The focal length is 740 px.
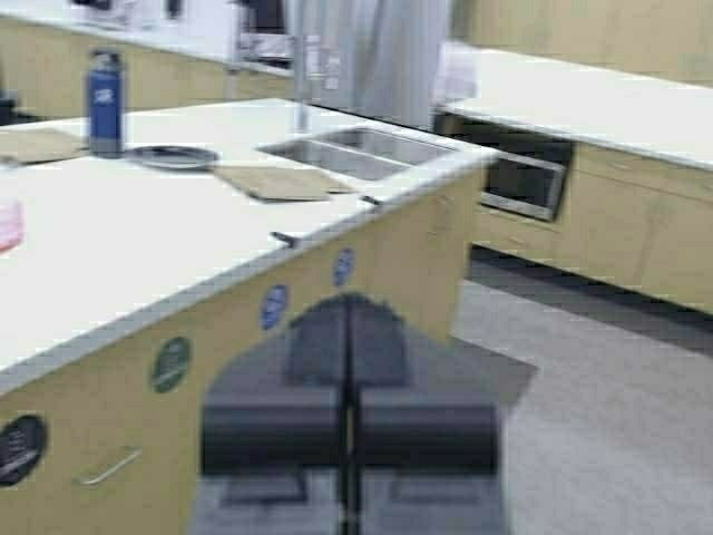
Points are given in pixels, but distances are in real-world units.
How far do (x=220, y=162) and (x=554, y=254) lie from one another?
2168 mm

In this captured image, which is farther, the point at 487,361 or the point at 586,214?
the point at 586,214

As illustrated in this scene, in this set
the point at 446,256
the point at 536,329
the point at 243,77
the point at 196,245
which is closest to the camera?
the point at 196,245

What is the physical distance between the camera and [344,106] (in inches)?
142.72

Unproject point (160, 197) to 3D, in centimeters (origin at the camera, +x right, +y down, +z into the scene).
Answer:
(-37.5, -17.3, 141.8)

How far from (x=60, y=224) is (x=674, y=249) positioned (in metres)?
2.810

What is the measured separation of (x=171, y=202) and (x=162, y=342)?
0.410m

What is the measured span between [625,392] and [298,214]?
1.707 m

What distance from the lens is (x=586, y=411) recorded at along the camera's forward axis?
2495mm

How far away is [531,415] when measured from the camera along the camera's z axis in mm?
2428

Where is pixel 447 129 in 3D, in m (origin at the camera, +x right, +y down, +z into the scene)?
(0.447, -0.783, 3.659)

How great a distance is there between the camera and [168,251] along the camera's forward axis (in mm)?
1174

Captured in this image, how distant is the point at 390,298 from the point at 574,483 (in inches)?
30.88

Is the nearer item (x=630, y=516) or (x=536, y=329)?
(x=630, y=516)

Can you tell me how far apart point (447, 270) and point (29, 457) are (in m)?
1.559

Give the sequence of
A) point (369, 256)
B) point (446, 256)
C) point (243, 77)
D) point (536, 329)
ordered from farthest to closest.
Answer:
point (243, 77) > point (536, 329) > point (446, 256) > point (369, 256)

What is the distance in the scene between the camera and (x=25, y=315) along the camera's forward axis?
915mm

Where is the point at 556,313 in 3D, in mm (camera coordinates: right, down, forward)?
(870, 112, 3225)

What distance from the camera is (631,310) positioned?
11.135 feet

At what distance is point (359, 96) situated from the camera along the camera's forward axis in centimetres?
358.6

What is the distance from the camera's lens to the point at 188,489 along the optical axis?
4.235ft

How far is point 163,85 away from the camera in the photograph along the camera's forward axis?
4.306 meters

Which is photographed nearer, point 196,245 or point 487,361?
point 196,245
